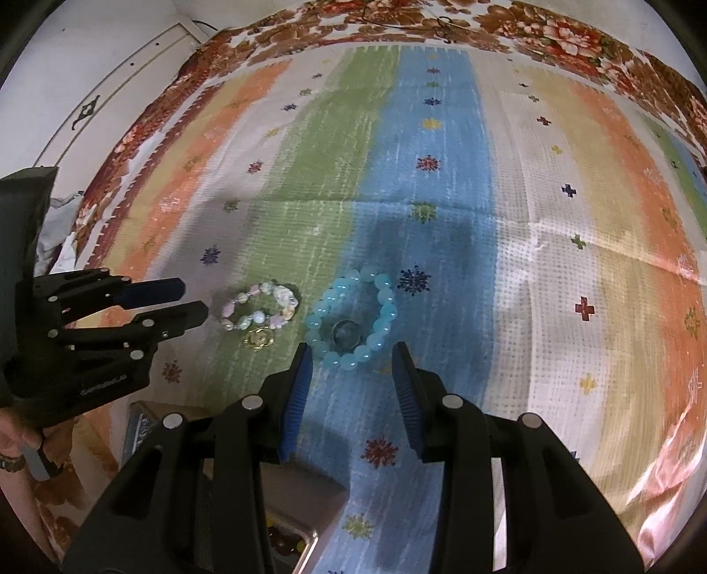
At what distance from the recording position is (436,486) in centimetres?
12.7

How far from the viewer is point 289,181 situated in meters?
0.250

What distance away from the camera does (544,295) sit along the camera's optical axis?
0.530 feet

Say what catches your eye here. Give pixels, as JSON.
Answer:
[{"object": "floral cover", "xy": [552, 31]}]

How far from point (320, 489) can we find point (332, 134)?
0.322 meters

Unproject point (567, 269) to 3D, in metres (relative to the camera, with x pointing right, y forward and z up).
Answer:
(0.167, 0.163, 0.013)

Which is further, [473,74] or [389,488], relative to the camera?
[473,74]

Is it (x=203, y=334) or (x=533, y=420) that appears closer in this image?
(x=533, y=420)

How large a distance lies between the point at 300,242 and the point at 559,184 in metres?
0.248

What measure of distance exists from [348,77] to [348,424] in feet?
1.440

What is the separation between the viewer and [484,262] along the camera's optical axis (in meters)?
0.180

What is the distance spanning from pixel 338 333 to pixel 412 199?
0.401 feet

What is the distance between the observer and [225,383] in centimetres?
18.8

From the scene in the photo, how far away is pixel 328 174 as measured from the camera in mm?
243

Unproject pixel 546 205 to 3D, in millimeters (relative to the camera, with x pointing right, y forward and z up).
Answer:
(168, 184, 70)

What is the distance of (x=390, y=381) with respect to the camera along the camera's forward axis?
0.542 ft

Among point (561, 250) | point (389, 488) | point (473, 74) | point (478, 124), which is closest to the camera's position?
point (389, 488)

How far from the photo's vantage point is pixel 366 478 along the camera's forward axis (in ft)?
0.463
